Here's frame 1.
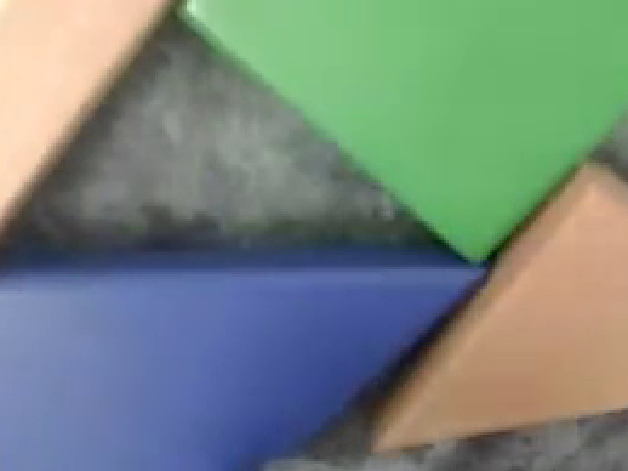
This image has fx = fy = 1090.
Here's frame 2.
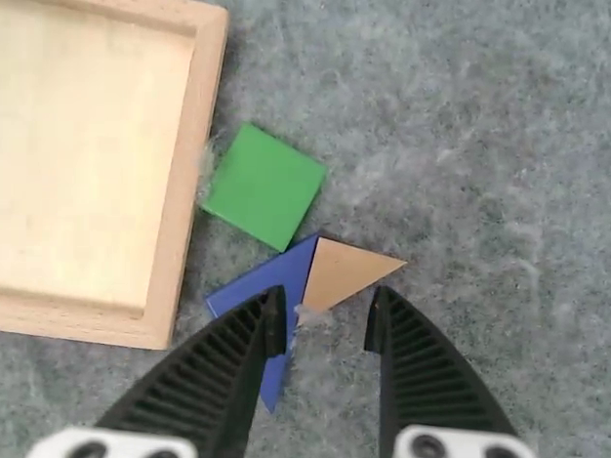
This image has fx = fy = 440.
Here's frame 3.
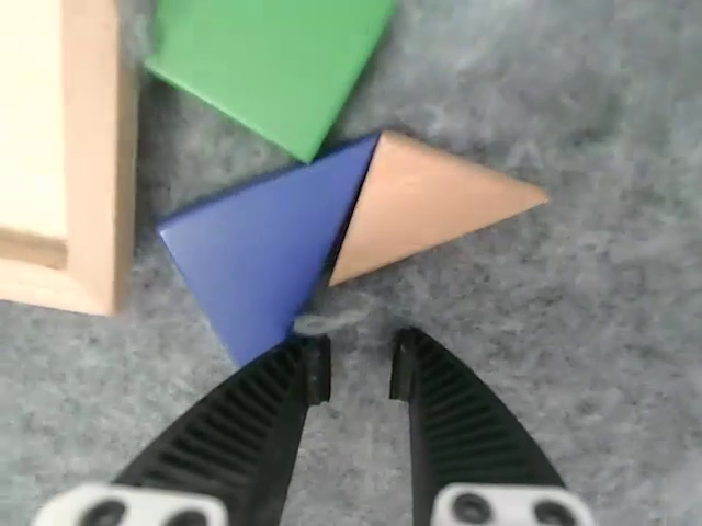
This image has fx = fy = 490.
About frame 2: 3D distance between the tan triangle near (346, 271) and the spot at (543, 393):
9.9 cm.
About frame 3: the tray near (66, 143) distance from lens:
9.9 cm.
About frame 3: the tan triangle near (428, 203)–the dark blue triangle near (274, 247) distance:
3.6 cm.
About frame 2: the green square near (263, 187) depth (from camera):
16.3 cm.
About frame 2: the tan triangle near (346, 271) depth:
16.5 cm.
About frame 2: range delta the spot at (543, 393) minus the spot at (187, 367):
8.5 cm.
